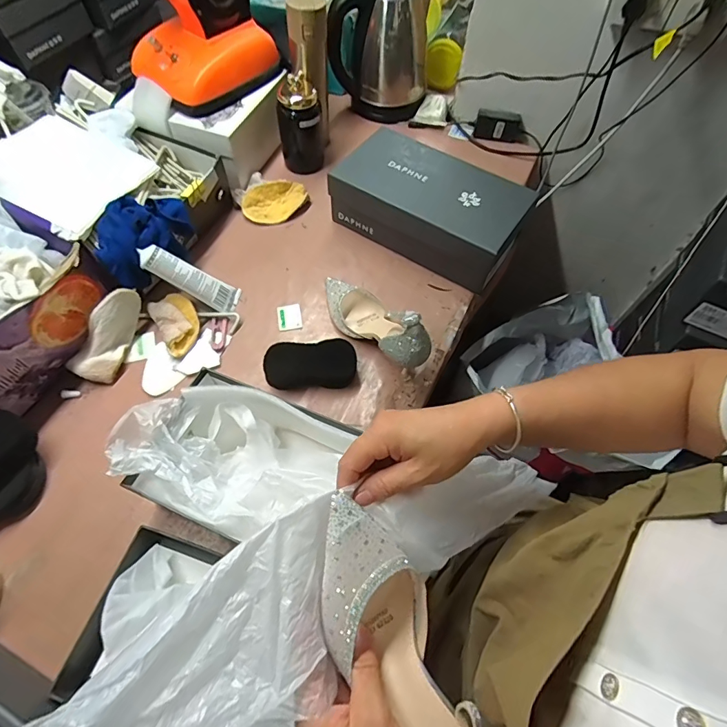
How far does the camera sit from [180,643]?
0.283 metres

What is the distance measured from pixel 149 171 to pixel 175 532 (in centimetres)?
54.9

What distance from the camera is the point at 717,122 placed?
802mm

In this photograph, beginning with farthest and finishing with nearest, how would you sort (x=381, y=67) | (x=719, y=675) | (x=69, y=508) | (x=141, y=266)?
(x=381, y=67) → (x=141, y=266) → (x=69, y=508) → (x=719, y=675)

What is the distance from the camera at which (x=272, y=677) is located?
0.914 ft

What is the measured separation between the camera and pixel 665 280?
97.2cm

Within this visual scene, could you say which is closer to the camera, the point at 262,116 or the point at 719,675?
the point at 719,675

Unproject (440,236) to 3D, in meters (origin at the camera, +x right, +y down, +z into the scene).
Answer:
(0.114, -0.186, 0.629)

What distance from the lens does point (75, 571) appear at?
489 mm

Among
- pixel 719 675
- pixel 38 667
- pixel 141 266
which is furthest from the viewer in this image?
pixel 141 266

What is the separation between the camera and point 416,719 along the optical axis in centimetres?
29.3

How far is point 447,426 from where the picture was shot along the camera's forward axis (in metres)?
0.326

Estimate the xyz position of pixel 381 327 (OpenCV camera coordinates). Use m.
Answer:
(0.026, -0.051, 0.604)

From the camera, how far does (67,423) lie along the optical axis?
57.0cm

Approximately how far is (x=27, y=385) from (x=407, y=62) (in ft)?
2.801

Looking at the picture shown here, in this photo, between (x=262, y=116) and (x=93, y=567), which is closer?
(x=93, y=567)

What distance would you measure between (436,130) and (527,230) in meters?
0.311

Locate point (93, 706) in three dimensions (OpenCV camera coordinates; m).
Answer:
(-0.154, 0.196, 0.245)

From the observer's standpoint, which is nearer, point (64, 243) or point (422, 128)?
point (64, 243)

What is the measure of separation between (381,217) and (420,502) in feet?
1.526

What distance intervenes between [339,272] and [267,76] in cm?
38.3

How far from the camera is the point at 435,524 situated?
0.358 metres

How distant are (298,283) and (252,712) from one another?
0.551 meters
